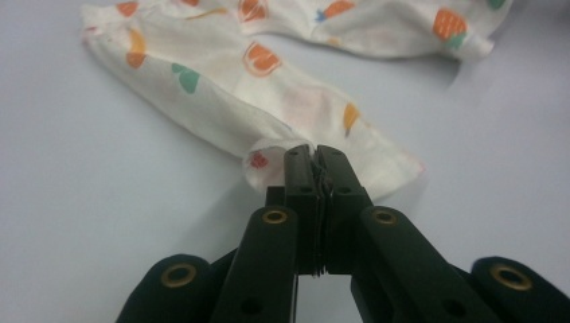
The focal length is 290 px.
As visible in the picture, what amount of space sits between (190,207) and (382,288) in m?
0.122

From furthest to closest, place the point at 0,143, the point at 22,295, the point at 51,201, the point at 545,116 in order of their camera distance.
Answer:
the point at 545,116 → the point at 0,143 → the point at 51,201 → the point at 22,295

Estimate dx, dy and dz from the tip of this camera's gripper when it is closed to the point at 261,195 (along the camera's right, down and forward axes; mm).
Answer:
(-23, 12, 51)

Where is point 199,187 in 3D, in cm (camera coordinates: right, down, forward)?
(-4.9, 1.5, 16.7)

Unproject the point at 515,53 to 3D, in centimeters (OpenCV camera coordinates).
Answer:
(19.1, -9.0, 24.0)

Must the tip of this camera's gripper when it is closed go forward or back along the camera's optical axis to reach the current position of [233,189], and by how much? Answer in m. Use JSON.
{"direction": "forward", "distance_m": 0.053}

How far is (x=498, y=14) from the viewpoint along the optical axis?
229 millimetres

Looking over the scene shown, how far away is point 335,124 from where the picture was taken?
0.178 meters

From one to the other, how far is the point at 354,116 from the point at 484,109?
102mm

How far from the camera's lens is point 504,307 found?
5.1 cm

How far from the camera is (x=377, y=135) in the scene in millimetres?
177

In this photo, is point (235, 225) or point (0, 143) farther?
point (0, 143)

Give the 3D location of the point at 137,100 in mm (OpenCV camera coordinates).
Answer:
(-103, -43, 202)

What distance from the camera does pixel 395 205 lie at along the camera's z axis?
0.164 metres

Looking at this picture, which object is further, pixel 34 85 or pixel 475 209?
pixel 34 85

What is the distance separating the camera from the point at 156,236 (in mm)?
151

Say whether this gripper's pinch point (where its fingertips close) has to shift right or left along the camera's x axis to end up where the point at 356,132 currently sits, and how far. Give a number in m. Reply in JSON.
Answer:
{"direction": "right", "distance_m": 0.034}

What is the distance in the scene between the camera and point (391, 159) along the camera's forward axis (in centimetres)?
16.9

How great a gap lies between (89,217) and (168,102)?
0.082m

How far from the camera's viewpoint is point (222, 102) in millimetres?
170

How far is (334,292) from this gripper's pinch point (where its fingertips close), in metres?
0.062

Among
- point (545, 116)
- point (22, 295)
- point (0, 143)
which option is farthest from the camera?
point (545, 116)

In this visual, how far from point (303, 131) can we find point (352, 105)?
37 mm

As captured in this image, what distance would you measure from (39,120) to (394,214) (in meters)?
0.227

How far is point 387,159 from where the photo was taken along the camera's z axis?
16.9cm

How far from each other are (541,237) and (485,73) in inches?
5.17

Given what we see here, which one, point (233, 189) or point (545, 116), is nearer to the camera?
point (233, 189)
